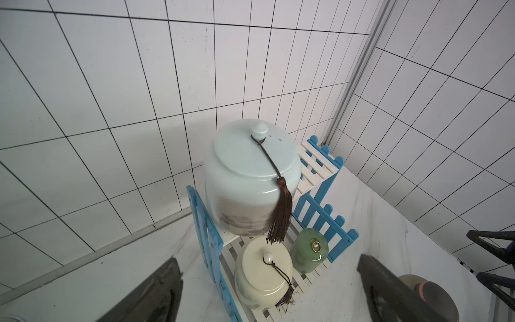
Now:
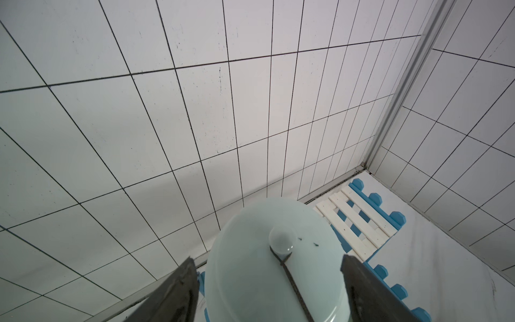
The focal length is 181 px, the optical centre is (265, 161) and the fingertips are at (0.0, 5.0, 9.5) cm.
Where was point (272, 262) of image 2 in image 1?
[253, 143]
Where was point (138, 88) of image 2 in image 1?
[134, 31]
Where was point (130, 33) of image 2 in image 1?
out of view
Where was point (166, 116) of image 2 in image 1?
[157, 64]
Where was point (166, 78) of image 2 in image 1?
[160, 28]
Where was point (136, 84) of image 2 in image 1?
[133, 27]
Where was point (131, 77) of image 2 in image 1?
[129, 20]
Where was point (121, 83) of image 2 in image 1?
[120, 24]
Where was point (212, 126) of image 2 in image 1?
[195, 81]
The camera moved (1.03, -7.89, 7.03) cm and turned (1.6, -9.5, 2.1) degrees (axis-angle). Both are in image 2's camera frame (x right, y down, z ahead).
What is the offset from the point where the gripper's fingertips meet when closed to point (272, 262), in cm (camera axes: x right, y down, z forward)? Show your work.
In image 1: (253, 143)
Lens distortion: small
Without the rotation = (253, 143) rotated by (-1.6, 9.5, -2.1) degrees = (283, 148)
Parallax in y = 148 - 262 = -114 px
Pixels from centre = 148 - 161 = -13 px
Depth = (focal length * move down - pixels from centre * move ahead) / parallax = (181 * (-7.89) - (-13) * 7.03) / (-114) = (-1428.09 - (-91.39)) / (-114) = -1336.7 / (-114) = 11.7 cm
Right of the camera ≈ 0.5 cm
Down from the camera ≈ 6.1 cm
From the fingertips = (right, down, depth) - fingertips = (0.5, 6.1, 11.7) - (0.0, 5.0, 9.5) = (0.5, 1.1, 2.2) cm
Between the fingers? no
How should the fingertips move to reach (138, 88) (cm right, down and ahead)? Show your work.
In image 1: (134, 31)
Lens distortion: small
Without the rotation = (134, 31) rotated by (-1.6, 9.5, -2.1) degrees = (173, 54)
Parallax in x = 173 - 138 = 35 px
Pixels from centre = 173 - 265 = -92 px
Depth = (focal length * move right - pixels from centre * move ahead) / parallax = (181 * 1.03 - (-92) * 7.03) / 35 = (186.43 - (-646.76)) / 35 = 833.19 / 35 = 23.8 cm
Right of the camera ≈ -16.8 cm
Down from the camera ≈ -9.0 cm
From the fingertips = (right, down, depth) - fingertips = (-16.8, -9.0, 23.8) - (0.0, 5.0, 9.5) = (-16.8, -14.0, 14.3) cm
Between the fingers? no
